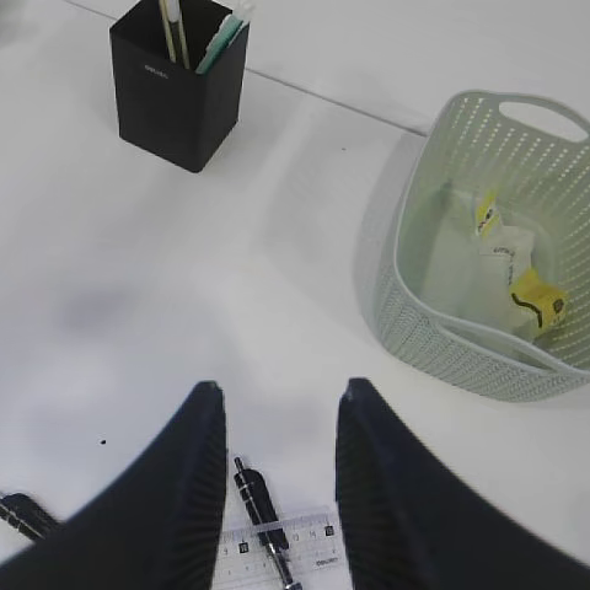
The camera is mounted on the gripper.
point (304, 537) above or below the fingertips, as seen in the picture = below
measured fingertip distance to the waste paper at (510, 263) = 391 mm
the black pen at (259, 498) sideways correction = left by 9 mm
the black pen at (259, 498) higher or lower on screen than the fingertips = lower
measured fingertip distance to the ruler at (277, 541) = 253 mm
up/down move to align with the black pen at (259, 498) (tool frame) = down by 193 mm
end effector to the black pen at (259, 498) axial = 167 mm
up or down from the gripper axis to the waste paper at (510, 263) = down
